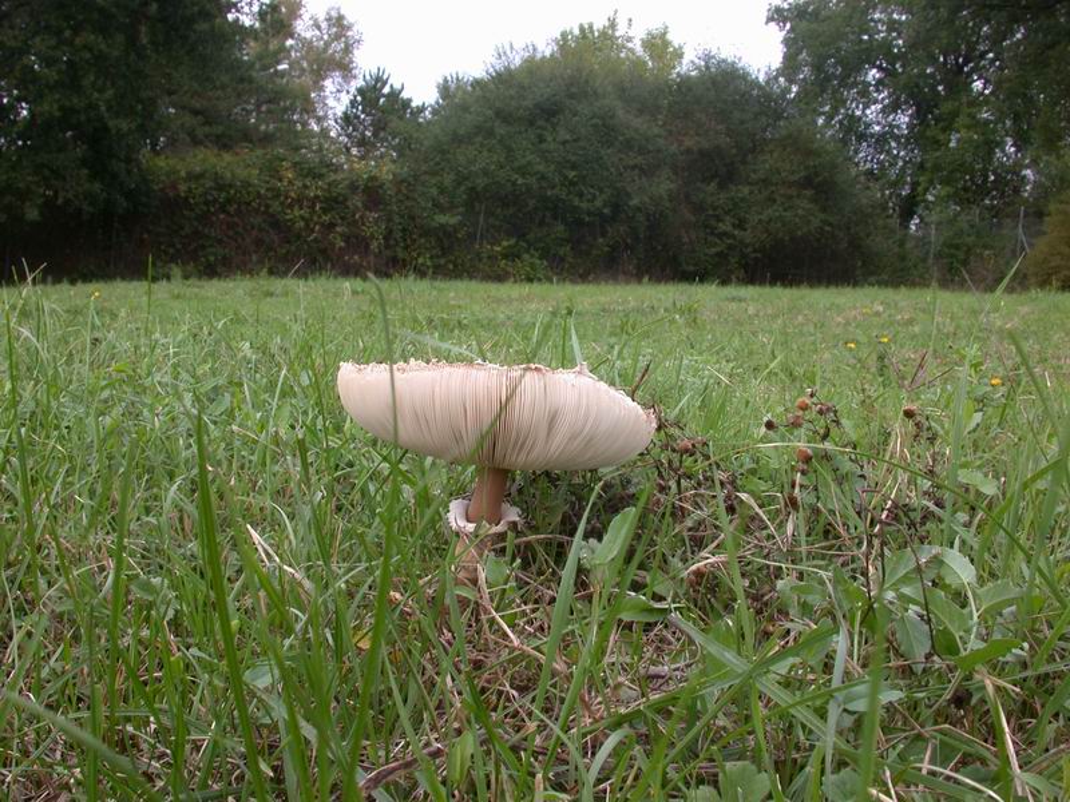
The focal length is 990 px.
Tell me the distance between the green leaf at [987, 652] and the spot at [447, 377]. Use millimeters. 286 millimeters
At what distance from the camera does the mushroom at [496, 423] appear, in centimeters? 47.8 centimeters
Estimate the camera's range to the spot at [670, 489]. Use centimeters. 50.9 centimeters
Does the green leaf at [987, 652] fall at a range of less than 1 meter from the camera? Yes
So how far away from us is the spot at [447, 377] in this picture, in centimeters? 47.9 centimeters
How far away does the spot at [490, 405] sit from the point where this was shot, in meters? 0.480 meters
